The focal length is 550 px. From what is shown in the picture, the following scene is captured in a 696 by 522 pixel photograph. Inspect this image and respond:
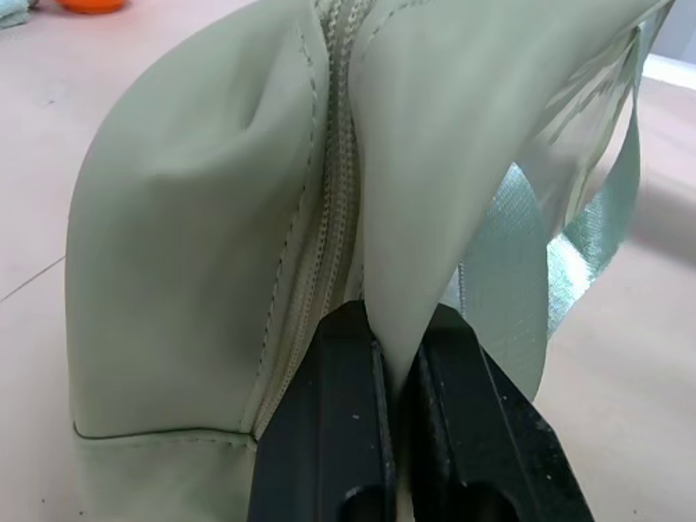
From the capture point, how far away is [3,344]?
0.725 feet

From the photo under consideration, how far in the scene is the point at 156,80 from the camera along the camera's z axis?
0.098 metres

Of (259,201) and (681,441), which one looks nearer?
(259,201)

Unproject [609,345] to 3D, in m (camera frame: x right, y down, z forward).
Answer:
(0.124, 0.040, 0.259)

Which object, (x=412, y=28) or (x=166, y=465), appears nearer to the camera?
(x=412, y=28)

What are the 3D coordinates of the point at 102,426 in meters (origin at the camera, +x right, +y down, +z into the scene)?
(-0.050, 0.034, 0.108)

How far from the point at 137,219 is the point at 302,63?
3.7 centimetres

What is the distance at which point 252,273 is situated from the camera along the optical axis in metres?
0.099

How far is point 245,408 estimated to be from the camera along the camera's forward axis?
108 mm

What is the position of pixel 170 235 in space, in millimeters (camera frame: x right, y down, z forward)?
(-30, -4, 91)

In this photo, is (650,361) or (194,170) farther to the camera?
(650,361)

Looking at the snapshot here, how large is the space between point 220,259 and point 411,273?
3.8cm

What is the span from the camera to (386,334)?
7.4 cm

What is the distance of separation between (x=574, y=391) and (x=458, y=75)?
0.637ft

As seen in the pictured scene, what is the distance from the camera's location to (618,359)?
0.829 ft

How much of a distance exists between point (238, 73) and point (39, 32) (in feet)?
1.589

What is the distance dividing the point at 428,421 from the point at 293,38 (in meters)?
0.067

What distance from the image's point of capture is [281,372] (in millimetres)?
105

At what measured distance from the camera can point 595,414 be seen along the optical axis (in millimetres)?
227

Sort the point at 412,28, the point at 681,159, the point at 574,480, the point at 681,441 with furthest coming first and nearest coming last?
the point at 681,159, the point at 681,441, the point at 412,28, the point at 574,480

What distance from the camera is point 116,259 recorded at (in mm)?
93

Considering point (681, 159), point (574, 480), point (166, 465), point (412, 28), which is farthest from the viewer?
point (681, 159)
